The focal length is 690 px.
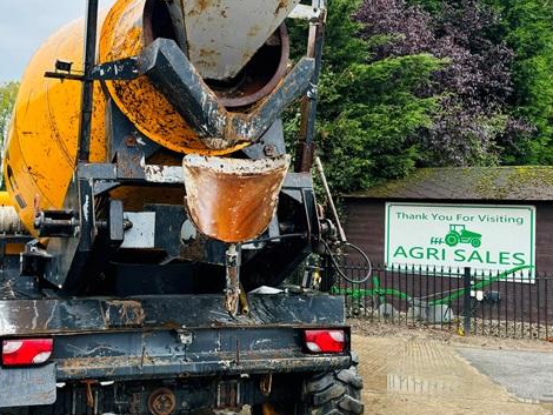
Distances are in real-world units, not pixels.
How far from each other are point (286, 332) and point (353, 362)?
0.49 meters

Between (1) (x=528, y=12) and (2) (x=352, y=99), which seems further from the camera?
(1) (x=528, y=12)

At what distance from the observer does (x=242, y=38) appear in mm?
3725

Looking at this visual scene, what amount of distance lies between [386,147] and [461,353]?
14.2ft

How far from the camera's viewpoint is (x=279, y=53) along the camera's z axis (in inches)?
160

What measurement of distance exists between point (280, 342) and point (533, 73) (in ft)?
52.7

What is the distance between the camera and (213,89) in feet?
12.9

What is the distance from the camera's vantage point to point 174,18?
3.69 meters

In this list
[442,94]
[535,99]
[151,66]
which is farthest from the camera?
[535,99]

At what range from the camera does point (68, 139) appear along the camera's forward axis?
4.16 meters

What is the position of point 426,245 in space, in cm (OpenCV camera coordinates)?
(254, 63, 1213)

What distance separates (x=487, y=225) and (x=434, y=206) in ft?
2.94

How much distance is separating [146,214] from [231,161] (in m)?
0.56

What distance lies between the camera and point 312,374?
170 inches

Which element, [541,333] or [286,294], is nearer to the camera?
[286,294]

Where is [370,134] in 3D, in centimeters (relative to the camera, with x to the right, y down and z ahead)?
(157, -124, 1186)

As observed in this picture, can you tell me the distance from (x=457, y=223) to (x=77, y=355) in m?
9.23

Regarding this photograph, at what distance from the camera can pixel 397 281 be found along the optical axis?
12259 millimetres

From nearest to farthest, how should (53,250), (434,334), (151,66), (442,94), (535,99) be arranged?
1. (151,66)
2. (53,250)
3. (434,334)
4. (442,94)
5. (535,99)

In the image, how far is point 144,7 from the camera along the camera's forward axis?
3744mm

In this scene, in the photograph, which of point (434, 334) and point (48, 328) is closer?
point (48, 328)

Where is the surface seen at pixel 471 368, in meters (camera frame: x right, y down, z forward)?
(2.25, 1.87, 8.37)

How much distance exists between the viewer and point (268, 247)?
4434 millimetres
